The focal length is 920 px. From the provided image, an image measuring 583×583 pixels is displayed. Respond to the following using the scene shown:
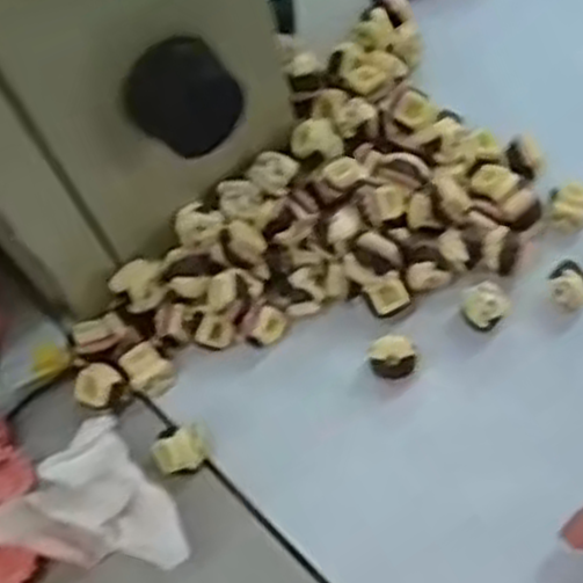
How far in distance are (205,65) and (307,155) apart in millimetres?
70

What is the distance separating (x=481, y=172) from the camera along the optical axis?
0.339 metres

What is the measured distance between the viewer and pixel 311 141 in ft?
1.100

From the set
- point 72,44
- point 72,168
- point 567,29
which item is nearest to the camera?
point 72,44

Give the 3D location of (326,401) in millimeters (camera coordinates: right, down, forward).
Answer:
(12, 37, 313)

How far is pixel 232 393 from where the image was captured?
0.323m

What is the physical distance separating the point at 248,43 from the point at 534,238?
0.118m

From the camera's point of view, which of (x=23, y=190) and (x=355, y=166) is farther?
(x=355, y=166)

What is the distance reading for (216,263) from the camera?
1.060 ft

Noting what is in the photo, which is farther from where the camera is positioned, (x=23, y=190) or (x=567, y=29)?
(x=567, y=29)

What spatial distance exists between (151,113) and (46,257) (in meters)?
0.058

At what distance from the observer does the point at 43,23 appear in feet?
0.800

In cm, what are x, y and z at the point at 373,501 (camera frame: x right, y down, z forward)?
(2.6, 6.7, 29.2)

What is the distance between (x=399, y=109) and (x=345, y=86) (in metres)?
0.030

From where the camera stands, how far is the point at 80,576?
0.985ft

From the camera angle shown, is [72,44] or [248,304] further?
[248,304]

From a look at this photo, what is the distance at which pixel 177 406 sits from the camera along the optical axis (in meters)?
0.324

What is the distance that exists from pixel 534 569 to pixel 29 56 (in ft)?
0.666

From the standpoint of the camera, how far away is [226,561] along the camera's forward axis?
0.304 metres

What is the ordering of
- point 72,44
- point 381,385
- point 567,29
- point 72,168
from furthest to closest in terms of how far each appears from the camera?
point 567,29 → point 381,385 → point 72,168 → point 72,44

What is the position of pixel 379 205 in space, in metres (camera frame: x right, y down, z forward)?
(0.030, -0.029, 0.319)

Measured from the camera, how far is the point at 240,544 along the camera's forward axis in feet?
1.003
